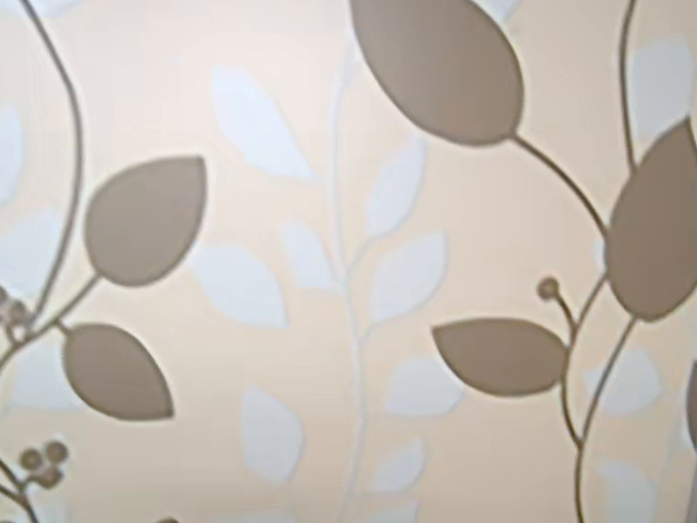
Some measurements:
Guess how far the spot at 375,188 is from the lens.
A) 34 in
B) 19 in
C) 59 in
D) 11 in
B
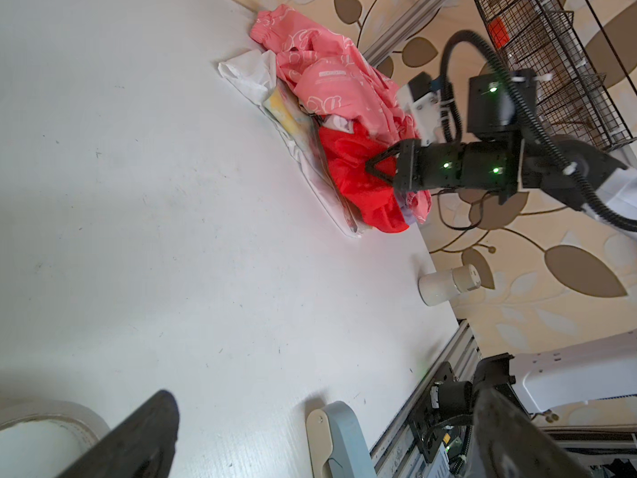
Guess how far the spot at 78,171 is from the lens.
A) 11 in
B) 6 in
A
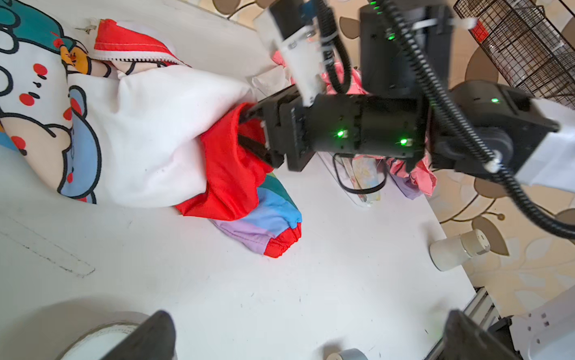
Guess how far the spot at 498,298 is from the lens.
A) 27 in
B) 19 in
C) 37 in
A
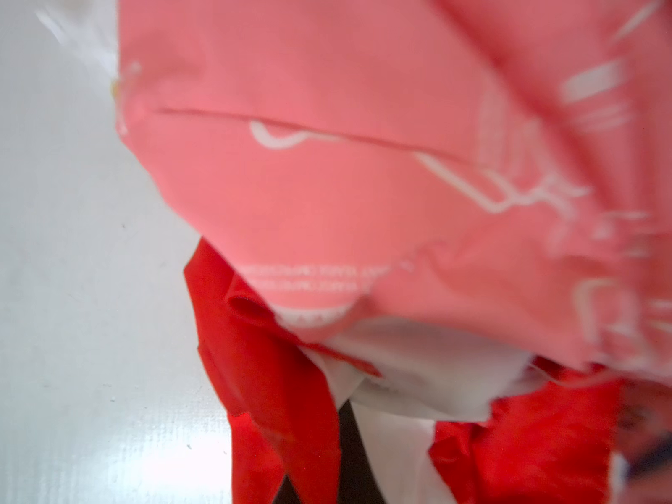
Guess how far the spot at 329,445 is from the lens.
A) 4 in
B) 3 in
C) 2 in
B
